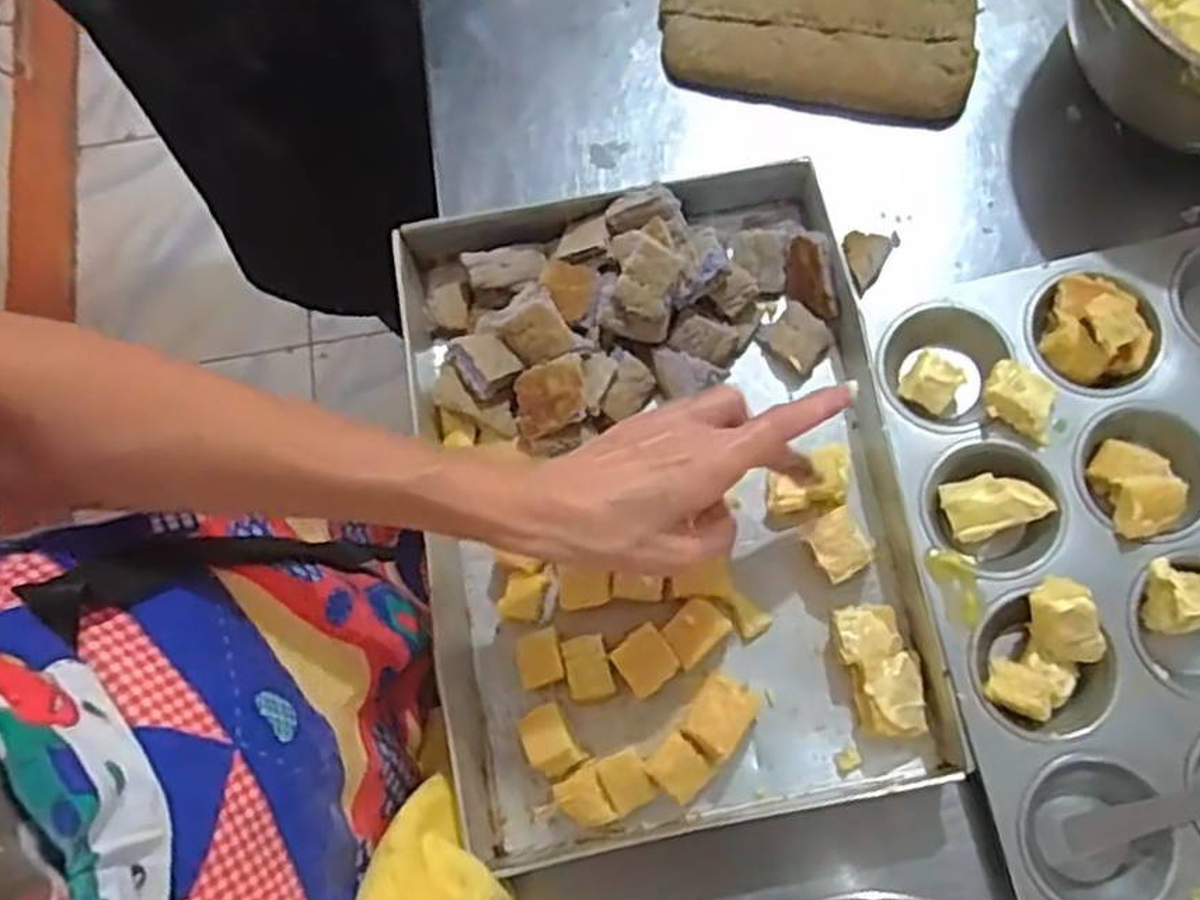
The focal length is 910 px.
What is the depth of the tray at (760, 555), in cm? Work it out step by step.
Endpoints: (581, 196), (717, 827)
Real size ≈ 34.1 cm
Size in pixels = sqrt((717 - 581)^2 + (827 - 196)^2) = 645 px
Distance from the camera = focal length * real size / size in pixels = 910 * 34.1 / 645 = 48.1 cm
